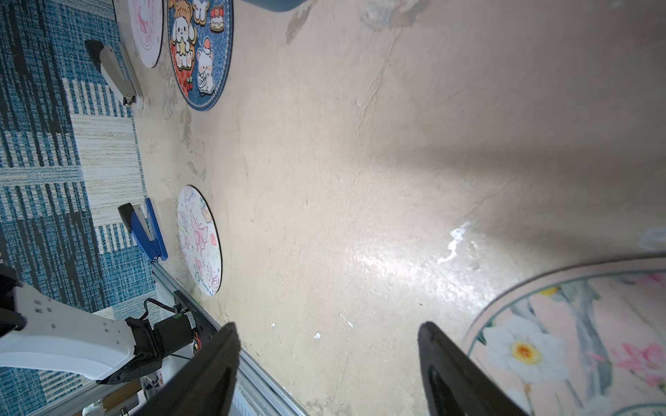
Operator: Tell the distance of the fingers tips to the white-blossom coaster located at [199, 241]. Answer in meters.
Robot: roughly 0.383 m
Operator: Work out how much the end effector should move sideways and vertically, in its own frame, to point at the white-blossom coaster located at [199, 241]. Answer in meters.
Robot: 0.226 m to the left, 0.144 m down
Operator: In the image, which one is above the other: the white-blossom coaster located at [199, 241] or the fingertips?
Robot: the white-blossom coaster located at [199, 241]
